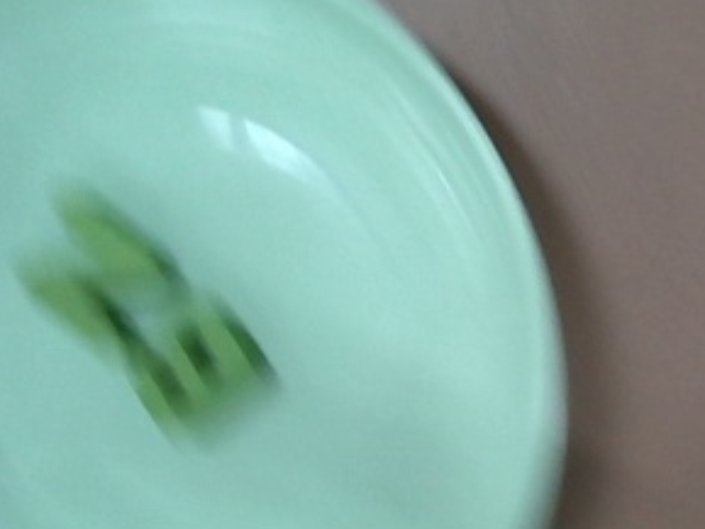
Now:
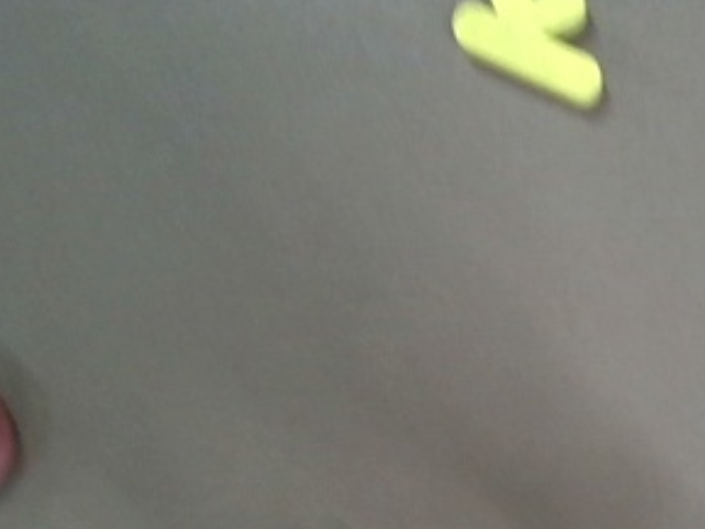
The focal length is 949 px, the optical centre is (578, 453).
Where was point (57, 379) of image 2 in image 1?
out of view
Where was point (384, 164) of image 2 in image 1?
out of view
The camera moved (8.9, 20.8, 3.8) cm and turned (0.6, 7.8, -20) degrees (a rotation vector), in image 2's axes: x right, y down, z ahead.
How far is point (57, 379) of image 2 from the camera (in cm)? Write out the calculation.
In image 1: out of view, so can't triangulate
Depth by eye ≈ 22.3 cm
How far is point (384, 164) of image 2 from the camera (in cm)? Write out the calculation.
In image 1: out of view, so can't triangulate
Depth by eye ≈ 21.1 cm
